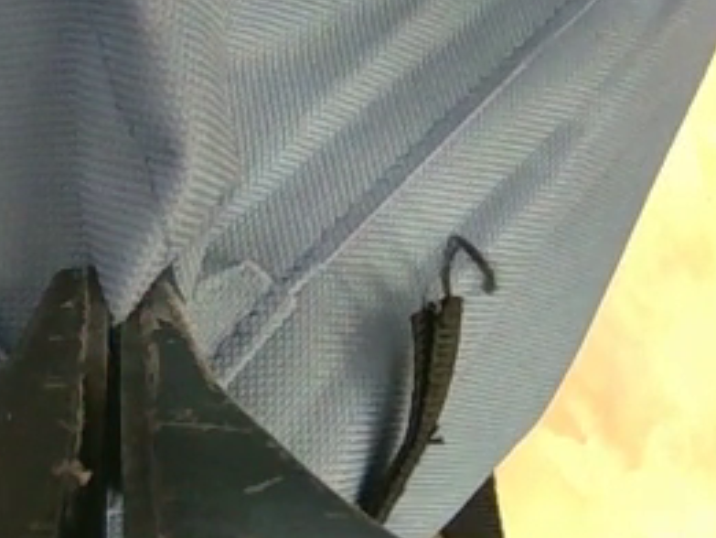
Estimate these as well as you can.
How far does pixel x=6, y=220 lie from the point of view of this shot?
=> Estimated at 15 centimetres.
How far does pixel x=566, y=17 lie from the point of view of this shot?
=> Estimated at 21 centimetres.
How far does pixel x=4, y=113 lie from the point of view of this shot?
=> Estimated at 15 centimetres.
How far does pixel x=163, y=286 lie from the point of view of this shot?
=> Estimated at 15 centimetres.
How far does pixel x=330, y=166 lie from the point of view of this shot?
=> Estimated at 18 centimetres.
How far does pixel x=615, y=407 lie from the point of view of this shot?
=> Estimated at 33 centimetres.
